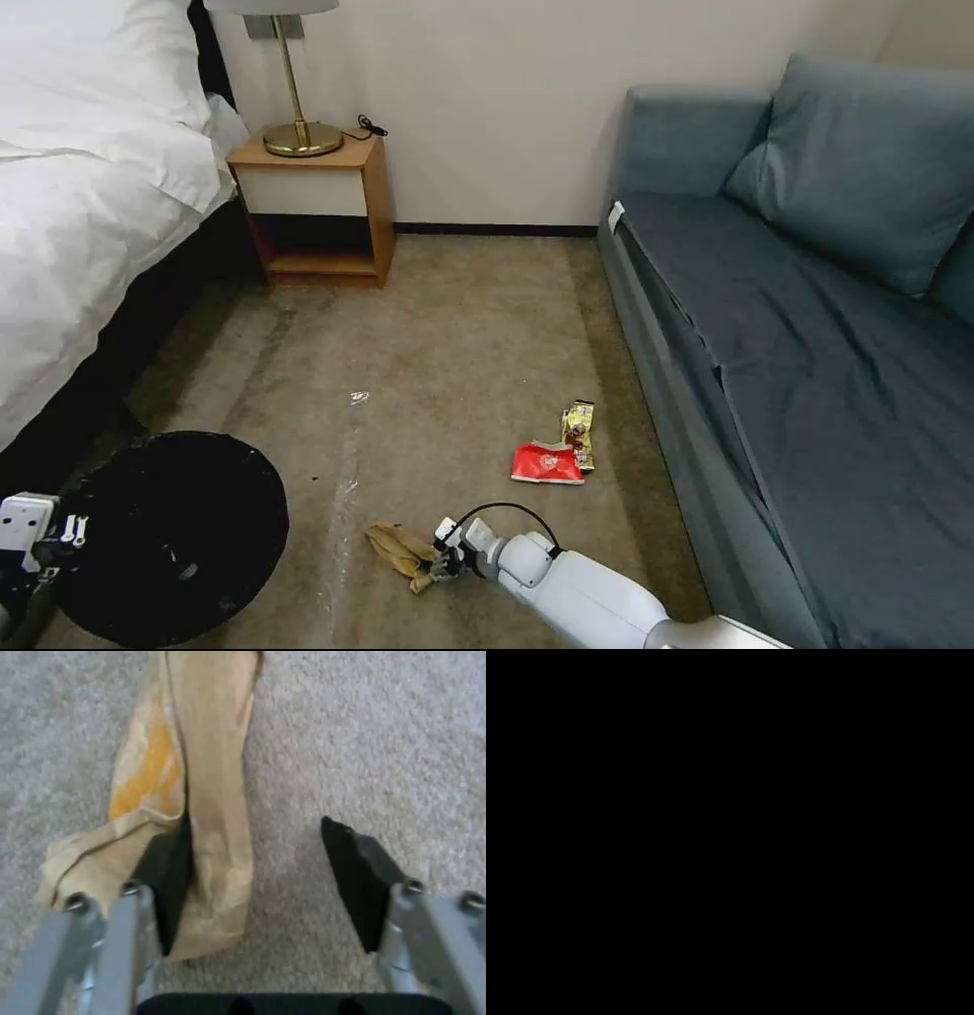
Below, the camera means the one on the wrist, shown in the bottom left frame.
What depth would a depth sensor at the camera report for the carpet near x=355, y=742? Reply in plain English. The camera is separated from the carpet near x=355, y=742 by 14.0 cm.
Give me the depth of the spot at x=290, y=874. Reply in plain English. The spot at x=290, y=874 is at a depth of 12.3 cm.
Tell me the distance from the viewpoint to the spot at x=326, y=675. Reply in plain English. The camera is separated from the spot at x=326, y=675 by 14.9 cm.
